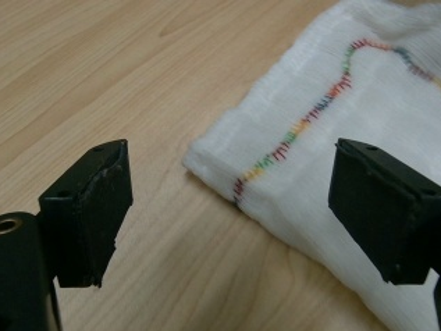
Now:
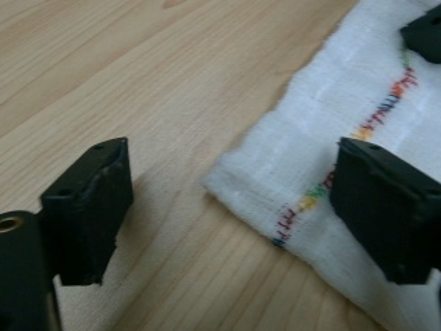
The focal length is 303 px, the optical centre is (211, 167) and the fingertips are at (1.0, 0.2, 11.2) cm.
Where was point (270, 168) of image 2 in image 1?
[226, 147]
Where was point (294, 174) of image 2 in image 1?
[243, 149]
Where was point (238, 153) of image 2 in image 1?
[204, 138]
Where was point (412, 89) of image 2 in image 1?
[347, 90]
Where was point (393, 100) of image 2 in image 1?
[326, 101]
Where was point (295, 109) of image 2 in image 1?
[252, 106]
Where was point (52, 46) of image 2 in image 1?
[77, 70]
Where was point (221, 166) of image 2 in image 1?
[192, 148]
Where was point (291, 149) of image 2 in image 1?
[243, 132]
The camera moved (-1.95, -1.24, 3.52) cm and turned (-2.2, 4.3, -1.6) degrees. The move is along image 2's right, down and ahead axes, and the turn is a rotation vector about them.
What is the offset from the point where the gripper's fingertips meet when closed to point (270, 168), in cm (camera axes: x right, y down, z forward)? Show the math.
In image 1: (226, 147)
Lens distortion: small
Corrected for the turn = (226, 147) rotated by (2.2, -4.3, 1.6) degrees = (204, 135)
Shift in x = 204 − 270 = -66 px
Pixels from centre = 204 − 211 = -7 px
Depth = (focal length × move right − pixels from centre × move ahead) ÷ shift = (303 × (-1.95) − (-7) × 3.52) ÷ (-66) = (-590.85 − (-24.64)) ÷ (-66) = -566.21 ÷ (-66) = 8.6 cm
Right of the camera = (x − centre x) × depth ÷ focal length = (270 − 211) × 8.6 ÷ 303 = 1.7 cm
Down from the camera = (y − centre y) × depth ÷ focal length = (168 − 167) × 8.6 ÷ 303 = 0.0 cm
Offset = (right, down, depth) − fingertips = (1.7, 0.0, 8.6) − (1.0, 0.2, 11.2) = (0.7, -0.2, -2.6) cm
Is that point where the fingertips would close? yes
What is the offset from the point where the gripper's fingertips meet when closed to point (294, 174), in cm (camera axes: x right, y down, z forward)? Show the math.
In image 1: (243, 149)
Lens distortion: small
Corrected for the turn = (243, 149) rotated by (2.2, -4.3, 1.6) degrees = (221, 138)
Shift in x = 221 − 294 = -73 px
Pixels from centre = 221 − 211 = 10 px
Depth = (focal length × move right − pixels from centre × move ahead) ÷ shift = (303 × (-1.95) − 10 × 3.52) ÷ (-73) = (-590.85 − 35.2) ÷ (-73) = -626.05 ÷ (-73) = 8.6 cm
Right of the camera = (x − centre x) × depth ÷ focal length = (294 − 211) × 8.6 ÷ 303 = 2.4 cm
Down from the camera = (y − centre y) × depth ÷ focal length = (174 − 167) × 8.6 ÷ 303 = 0.2 cm
Offset = (right, down, depth) − fingertips = (2.4, 0.2, 8.6) − (1.0, 0.2, 11.2) = (1.4, 0.0, -2.6) cm
Is that point where the fingertips would close? yes
